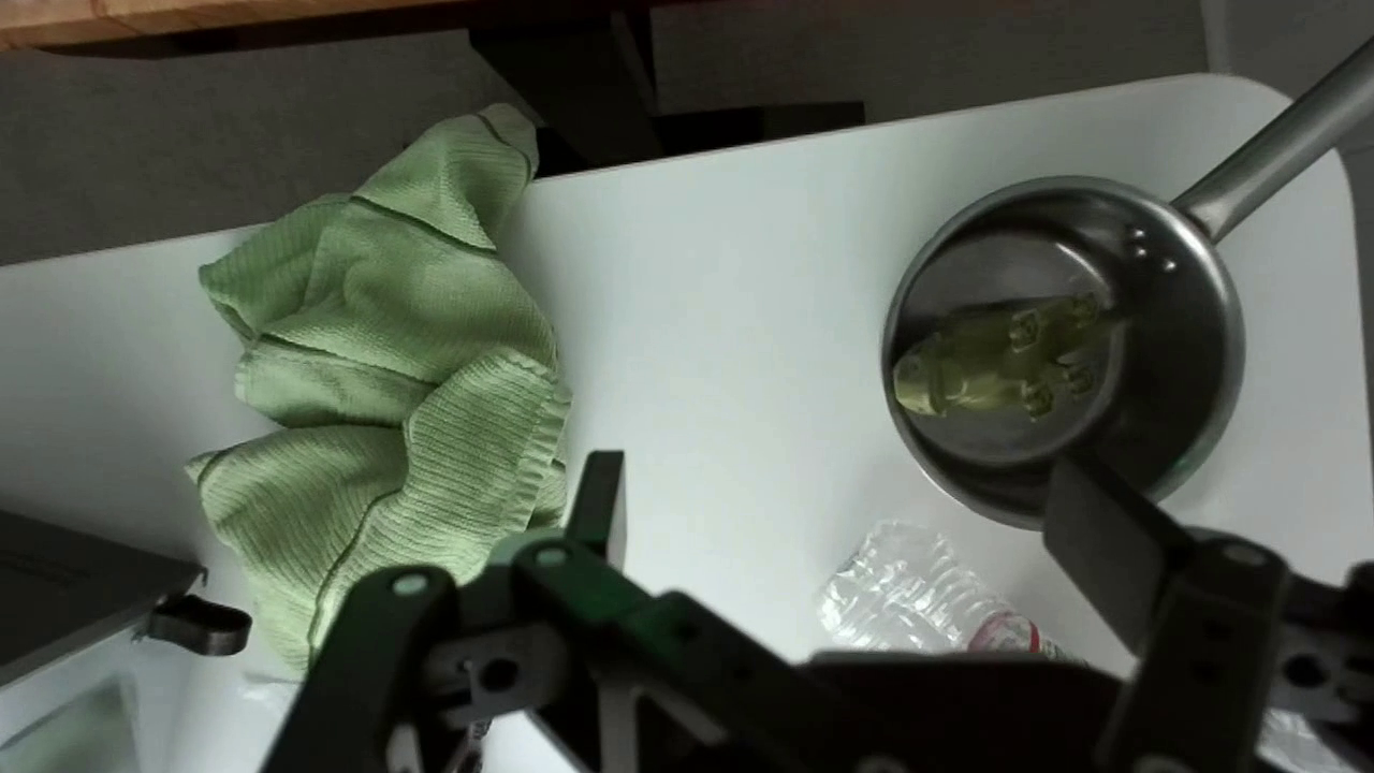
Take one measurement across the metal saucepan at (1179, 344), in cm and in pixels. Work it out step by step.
Actual size: about 12.2 cm
Opposite edges: (1114, 181), (1217, 439)
Apparent size = sqrt((1217 - 1114)^2 + (439 - 181)^2) = 278 px
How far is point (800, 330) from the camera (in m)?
0.420
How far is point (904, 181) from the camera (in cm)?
40.9
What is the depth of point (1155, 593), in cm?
12.5
